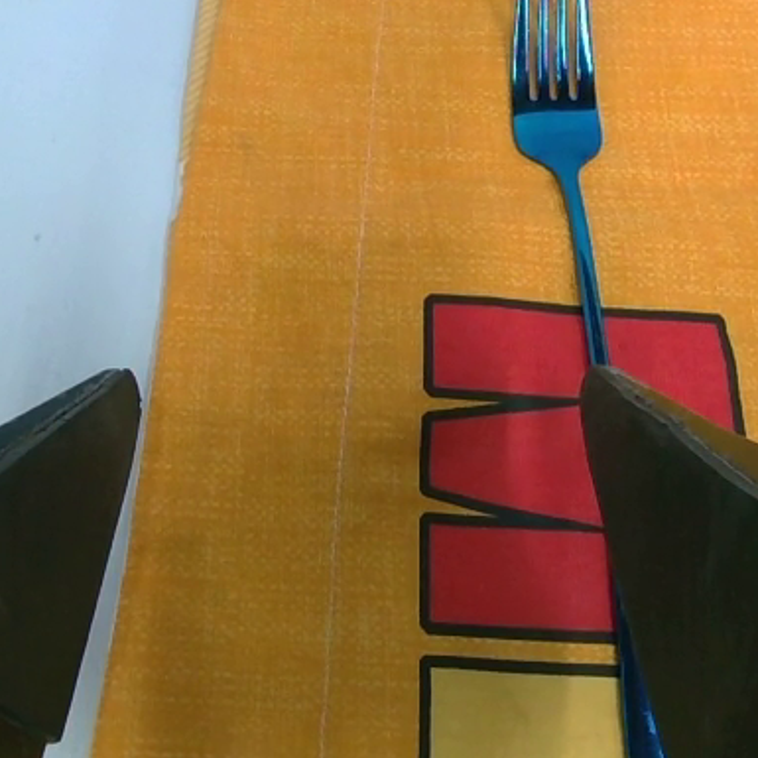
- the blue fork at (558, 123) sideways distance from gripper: 5.5 centimeters to the right
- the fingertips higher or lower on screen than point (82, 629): higher
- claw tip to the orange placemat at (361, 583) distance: 4.8 centimeters
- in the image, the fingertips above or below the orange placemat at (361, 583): above
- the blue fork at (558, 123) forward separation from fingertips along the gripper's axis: 8.9 centimeters
